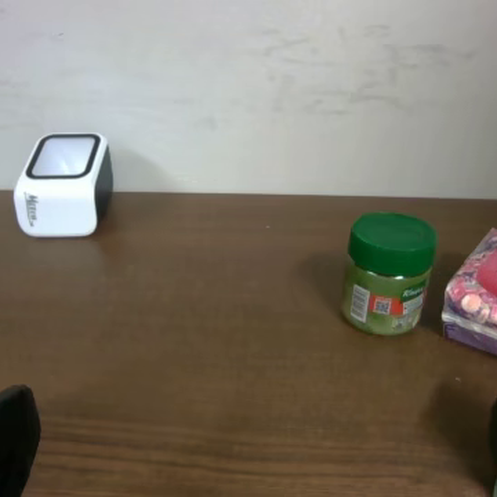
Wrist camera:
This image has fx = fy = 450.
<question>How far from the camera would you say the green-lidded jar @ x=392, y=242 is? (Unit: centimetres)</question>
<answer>About 33.3 centimetres.</answer>
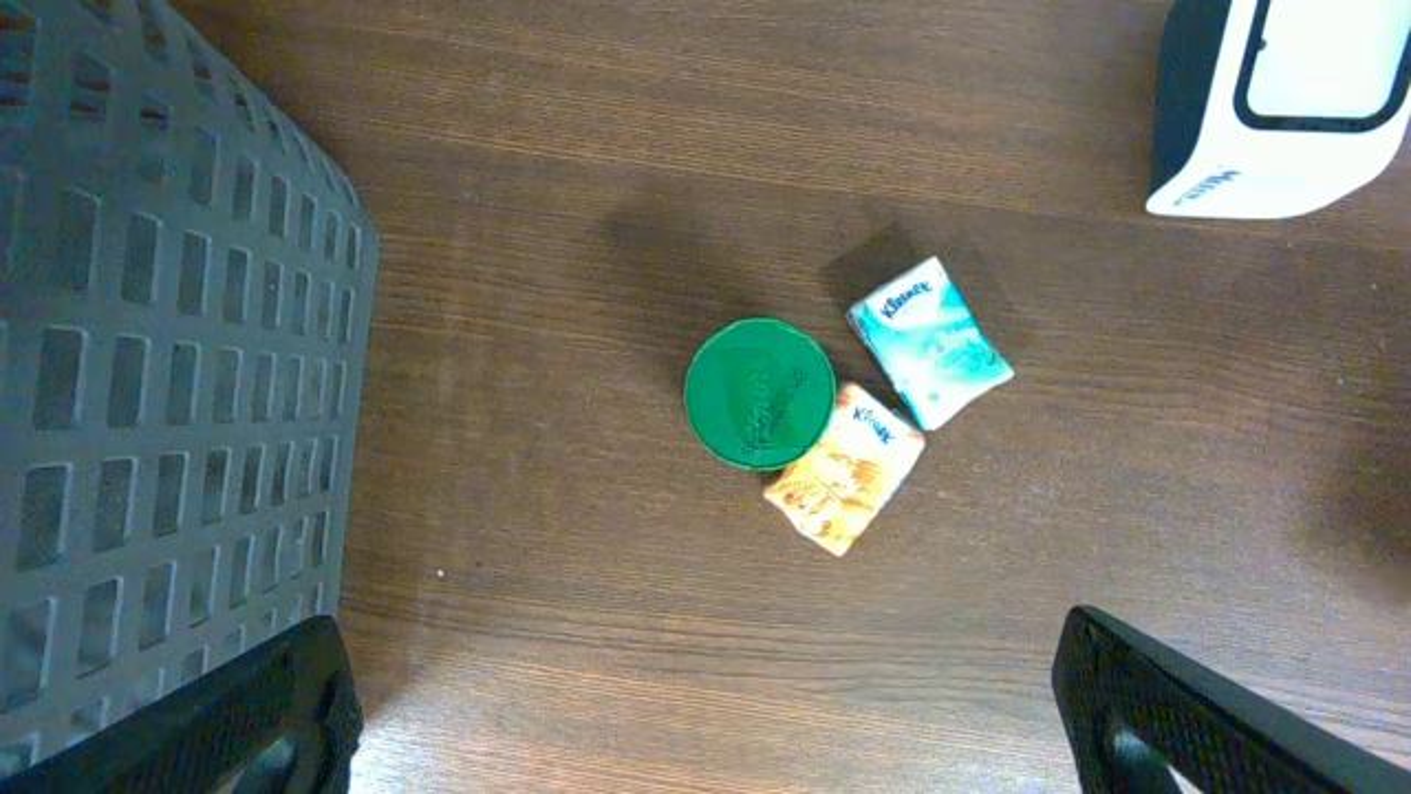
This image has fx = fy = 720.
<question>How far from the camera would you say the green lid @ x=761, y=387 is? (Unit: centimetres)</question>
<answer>About 31.0 centimetres.</answer>
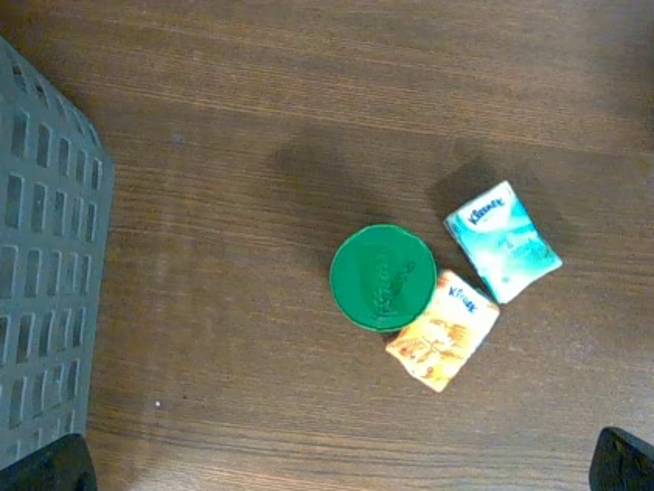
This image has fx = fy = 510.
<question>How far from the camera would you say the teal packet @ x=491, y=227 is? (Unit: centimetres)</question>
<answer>About 36.1 centimetres.</answer>
